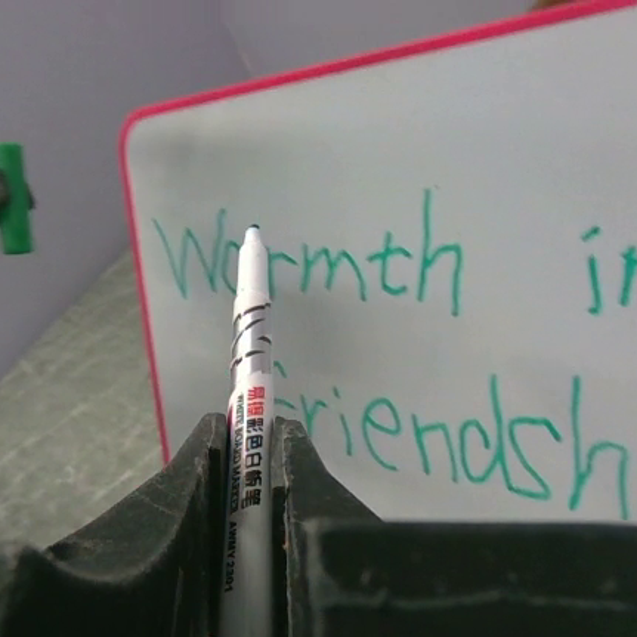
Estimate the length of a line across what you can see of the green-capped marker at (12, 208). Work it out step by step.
Physical span: about 3.8 cm
Opposite edges: (4, 143), (19, 253)
Span in the image = sqrt((19 - 4)^2 + (253 - 143)^2) = 111 px
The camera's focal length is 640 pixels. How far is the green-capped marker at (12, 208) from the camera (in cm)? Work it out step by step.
Distance = focal length * physical span / span in the image = 640 * 3.8 / 111 = 21.9 cm
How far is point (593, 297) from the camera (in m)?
0.240
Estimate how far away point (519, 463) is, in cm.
27.4
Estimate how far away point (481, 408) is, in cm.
27.8
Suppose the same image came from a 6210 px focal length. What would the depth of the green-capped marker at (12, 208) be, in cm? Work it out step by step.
Distance = focal length * physical span / span in the image = 6210 * 3.8 / 111 = 212.6 cm
